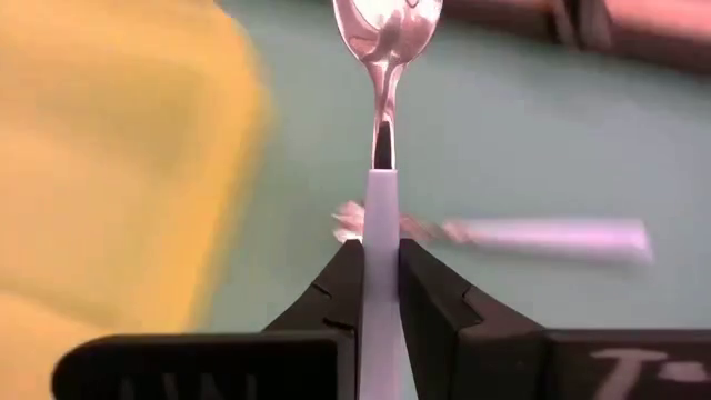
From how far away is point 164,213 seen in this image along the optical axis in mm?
249

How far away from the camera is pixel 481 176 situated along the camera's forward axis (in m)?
0.230

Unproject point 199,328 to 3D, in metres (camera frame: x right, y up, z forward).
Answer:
(-0.102, -0.083, 0.235)

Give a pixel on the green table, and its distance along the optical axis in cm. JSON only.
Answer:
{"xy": [522, 133], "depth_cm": 23.0}

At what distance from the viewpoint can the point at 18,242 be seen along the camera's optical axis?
0.257 m

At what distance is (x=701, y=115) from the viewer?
0.732 ft

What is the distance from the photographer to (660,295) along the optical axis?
21.7 cm

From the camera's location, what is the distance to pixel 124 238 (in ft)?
0.821

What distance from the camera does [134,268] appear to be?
0.808 feet

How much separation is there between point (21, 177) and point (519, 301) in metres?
0.363

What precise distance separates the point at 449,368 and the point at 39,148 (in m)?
0.334

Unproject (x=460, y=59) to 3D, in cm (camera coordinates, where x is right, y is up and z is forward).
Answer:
(7.1, 9.5, 24.0)

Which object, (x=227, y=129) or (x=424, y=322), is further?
(x=227, y=129)

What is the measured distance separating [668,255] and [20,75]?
0.477 meters

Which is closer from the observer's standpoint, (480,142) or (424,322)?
(424,322)

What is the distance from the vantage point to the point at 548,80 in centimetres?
23.2

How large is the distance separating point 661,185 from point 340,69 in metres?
0.218

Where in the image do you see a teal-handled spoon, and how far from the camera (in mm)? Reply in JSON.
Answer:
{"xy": [381, 211], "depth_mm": 100}

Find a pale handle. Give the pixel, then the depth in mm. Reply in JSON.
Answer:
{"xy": [522, 235], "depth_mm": 221}
